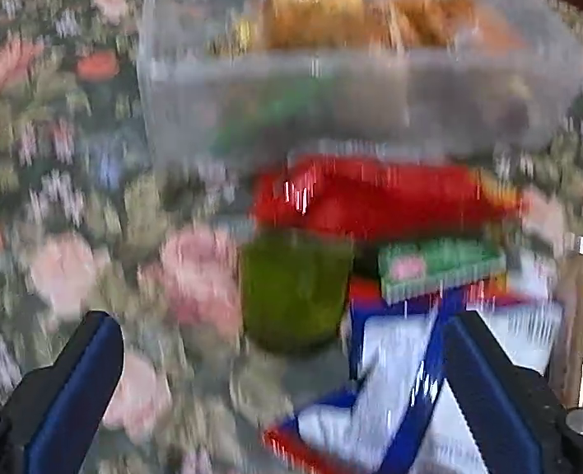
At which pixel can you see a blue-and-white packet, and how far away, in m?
[408, 395], 0.160 m

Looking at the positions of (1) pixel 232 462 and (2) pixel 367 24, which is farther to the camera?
(2) pixel 367 24

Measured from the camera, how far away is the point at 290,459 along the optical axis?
7.27 inches

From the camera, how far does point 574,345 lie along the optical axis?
16.4 centimetres

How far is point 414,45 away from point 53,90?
0.719 ft

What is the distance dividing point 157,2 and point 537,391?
0.24m

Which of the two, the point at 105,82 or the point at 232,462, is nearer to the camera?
the point at 232,462

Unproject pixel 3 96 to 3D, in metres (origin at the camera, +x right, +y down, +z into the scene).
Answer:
(-0.187, -0.087, 0.281)

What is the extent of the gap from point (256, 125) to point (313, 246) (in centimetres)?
7.6

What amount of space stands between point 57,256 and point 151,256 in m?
0.05

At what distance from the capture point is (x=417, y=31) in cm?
26.7

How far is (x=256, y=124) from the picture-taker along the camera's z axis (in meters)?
0.24

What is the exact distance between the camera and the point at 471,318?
0.352 feet

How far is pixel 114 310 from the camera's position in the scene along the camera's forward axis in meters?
0.21

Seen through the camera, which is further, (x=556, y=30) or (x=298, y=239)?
(x=556, y=30)

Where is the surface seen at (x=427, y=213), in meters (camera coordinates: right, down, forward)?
(0.054, -0.009, 0.194)

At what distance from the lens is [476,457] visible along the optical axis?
0.479ft

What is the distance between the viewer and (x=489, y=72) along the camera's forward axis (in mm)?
236

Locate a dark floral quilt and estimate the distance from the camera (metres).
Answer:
(20, 164), 0.252 metres

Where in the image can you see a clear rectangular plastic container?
[350,40]
